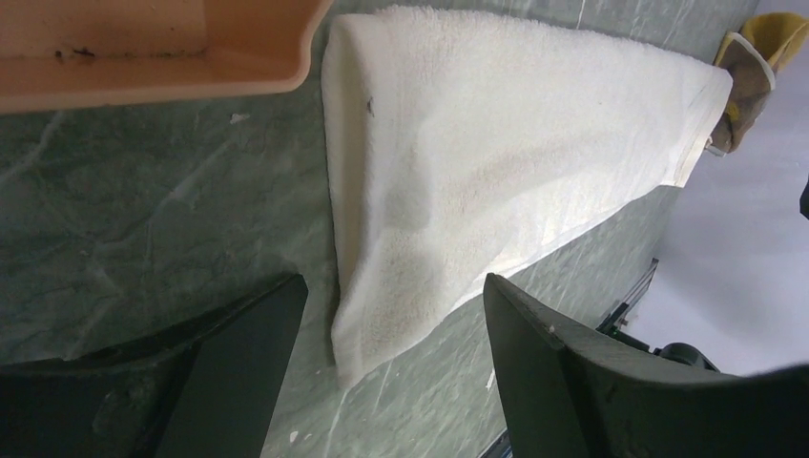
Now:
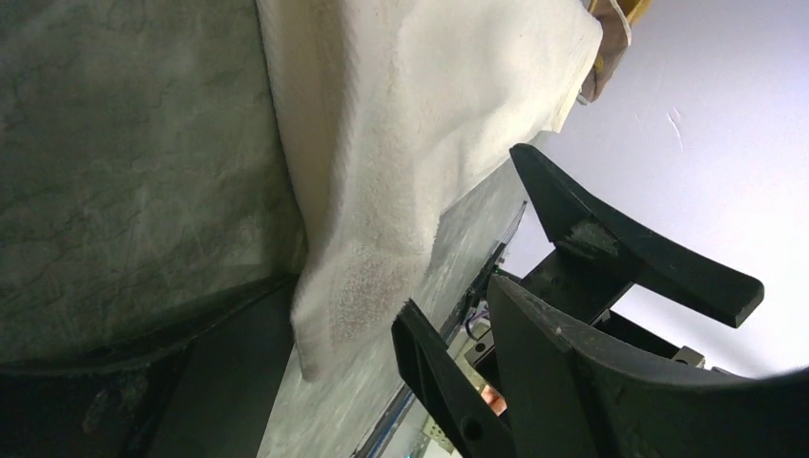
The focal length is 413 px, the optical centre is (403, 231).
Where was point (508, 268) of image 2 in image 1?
[634, 332]
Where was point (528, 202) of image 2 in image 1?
[659, 260]
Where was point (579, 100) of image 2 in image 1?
[711, 152]
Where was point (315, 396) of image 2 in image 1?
[393, 421]
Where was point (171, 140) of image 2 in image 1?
[277, 210]
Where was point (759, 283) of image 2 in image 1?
out of view
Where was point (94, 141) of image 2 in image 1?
[234, 212]
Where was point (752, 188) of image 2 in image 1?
out of view
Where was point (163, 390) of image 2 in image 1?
on the gripper
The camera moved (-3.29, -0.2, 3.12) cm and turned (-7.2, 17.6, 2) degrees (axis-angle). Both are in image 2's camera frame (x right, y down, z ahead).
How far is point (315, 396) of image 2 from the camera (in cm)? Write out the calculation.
In image 1: (393, 421)
Lens distortion: small
Corrected for the turn = (393, 421) rotated by (7.2, -17.6, -2) degrees = (271, 372)
Parallax in x = 271 − 315 = -44 px
Pixels from centre = 271 − 403 = -132 px
Depth = (focal length × move right − pixels from centre × move ahead) ÷ parallax = (413 × (-3.29) − (-132) × 3.12) ÷ (-44) = (-1358.77 − (-411.84)) ÷ (-44) = -946.93 ÷ (-44) = 21.5 cm
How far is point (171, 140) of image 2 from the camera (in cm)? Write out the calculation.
In image 1: (277, 210)
Lens distortion: small
Corrected for the turn = (277, 210) rotated by (7.2, -17.6, -2) degrees = (113, 157)
Parallax in x = 113 − 171 = -58 px
Pixels from centre = 113 − 403 = -290 px
Depth = (focal length × move right − pixels from centre × move ahead) ÷ parallax = (413 × (-3.29) − (-290) × 3.12) ÷ (-58) = (-1358.77 − (-904.8)) ÷ (-58) = -453.97 ÷ (-58) = 7.8 cm
